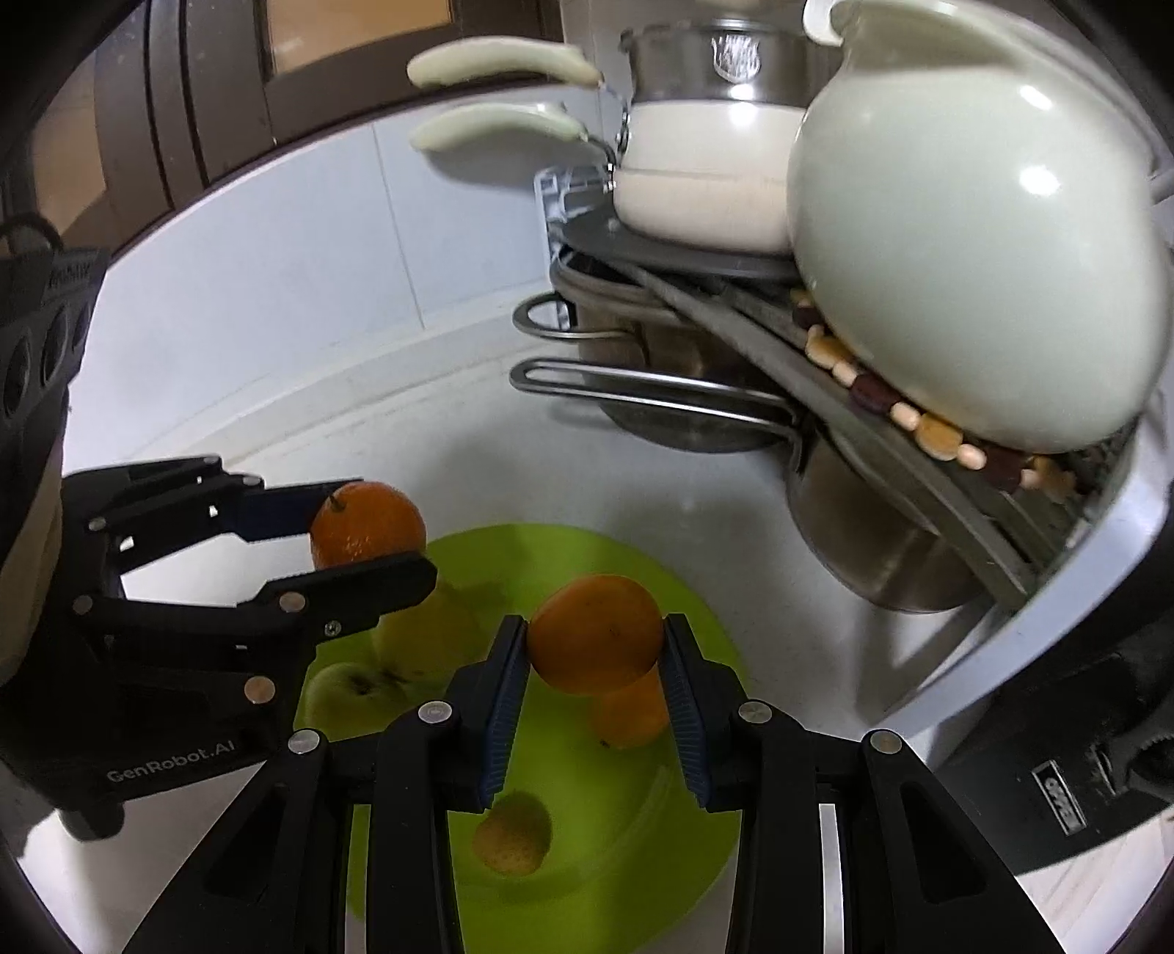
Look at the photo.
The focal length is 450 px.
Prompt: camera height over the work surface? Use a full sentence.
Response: The lens's height over the work surface is 20 cm.

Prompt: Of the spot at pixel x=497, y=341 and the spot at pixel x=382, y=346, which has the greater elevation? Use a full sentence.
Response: Of the spot at pixel x=497, y=341 and the spot at pixel x=382, y=346, the spot at pixel x=382, y=346 is higher.

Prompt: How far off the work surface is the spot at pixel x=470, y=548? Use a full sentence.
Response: Measured up from the work surface, the spot at pixel x=470, y=548 is at 2 cm.

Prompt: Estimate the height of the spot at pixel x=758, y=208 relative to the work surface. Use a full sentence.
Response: Relative to the work surface, the height of the spot at pixel x=758, y=208 is 16 cm.

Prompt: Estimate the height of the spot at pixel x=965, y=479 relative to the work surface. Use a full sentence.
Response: The spot at pixel x=965, y=479 is 13 cm above the work surface.

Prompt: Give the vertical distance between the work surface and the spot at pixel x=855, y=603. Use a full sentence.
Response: Relative to the work surface, the height of the spot at pixel x=855, y=603 is 0 cm.

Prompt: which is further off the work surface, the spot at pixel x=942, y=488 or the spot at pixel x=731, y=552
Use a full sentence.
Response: Of the spot at pixel x=942, y=488 and the spot at pixel x=731, y=552, the spot at pixel x=942, y=488 is higher.

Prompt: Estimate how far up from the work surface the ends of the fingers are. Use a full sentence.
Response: The fingertips are 8 cm off the work surface.

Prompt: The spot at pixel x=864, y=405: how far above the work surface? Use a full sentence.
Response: Relative to the work surface, the height of the spot at pixel x=864, y=405 is 13 cm.

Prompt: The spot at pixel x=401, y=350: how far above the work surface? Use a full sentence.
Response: Measured up from the work surface, the spot at pixel x=401, y=350 is at 4 cm.

